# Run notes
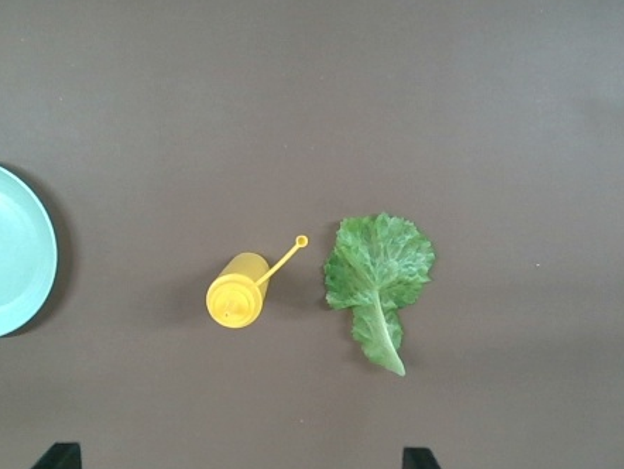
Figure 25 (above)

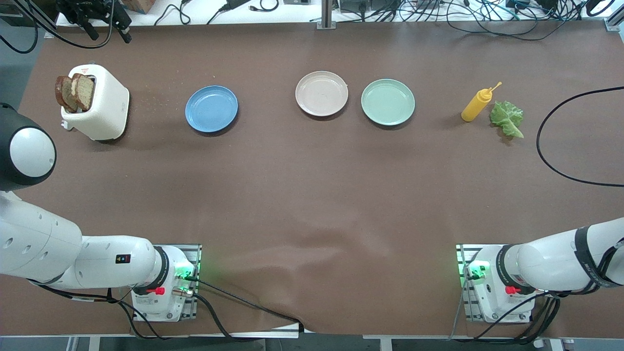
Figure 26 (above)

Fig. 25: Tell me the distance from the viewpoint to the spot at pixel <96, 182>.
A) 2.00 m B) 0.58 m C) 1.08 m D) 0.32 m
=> B) 0.58 m
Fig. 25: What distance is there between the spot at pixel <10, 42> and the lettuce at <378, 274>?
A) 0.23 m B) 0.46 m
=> B) 0.46 m
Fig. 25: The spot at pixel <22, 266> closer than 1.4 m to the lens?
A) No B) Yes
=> B) Yes
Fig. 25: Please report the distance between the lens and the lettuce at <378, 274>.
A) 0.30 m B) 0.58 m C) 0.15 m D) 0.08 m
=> B) 0.58 m
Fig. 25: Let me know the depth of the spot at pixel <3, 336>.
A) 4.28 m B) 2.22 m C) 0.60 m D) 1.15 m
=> C) 0.60 m
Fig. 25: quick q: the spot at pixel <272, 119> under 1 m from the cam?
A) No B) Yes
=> B) Yes
